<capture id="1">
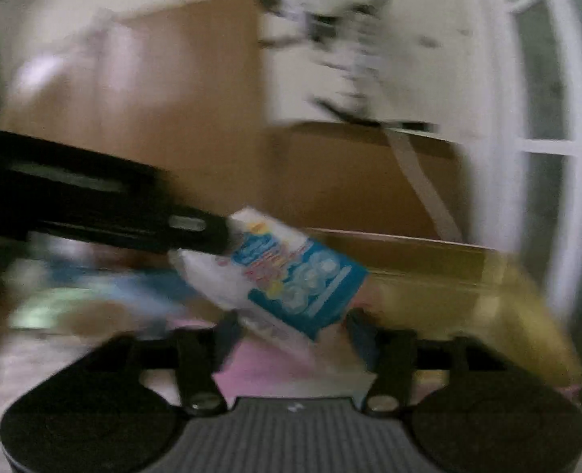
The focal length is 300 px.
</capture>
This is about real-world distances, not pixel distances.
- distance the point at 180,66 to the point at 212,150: 19.0 cm
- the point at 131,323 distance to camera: 23.3 cm
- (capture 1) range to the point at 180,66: 49.0 cm
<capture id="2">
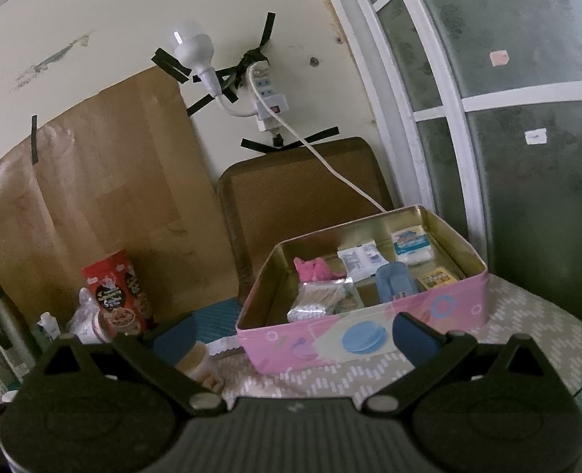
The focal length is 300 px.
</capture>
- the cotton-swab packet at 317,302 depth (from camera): 37.2 cm
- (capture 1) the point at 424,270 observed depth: 42.3 cm
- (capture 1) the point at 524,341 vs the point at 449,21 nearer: the point at 524,341
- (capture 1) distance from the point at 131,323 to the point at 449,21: 72.1 cm
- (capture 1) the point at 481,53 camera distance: 40.2 cm
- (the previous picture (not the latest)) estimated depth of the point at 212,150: 52.7 cm
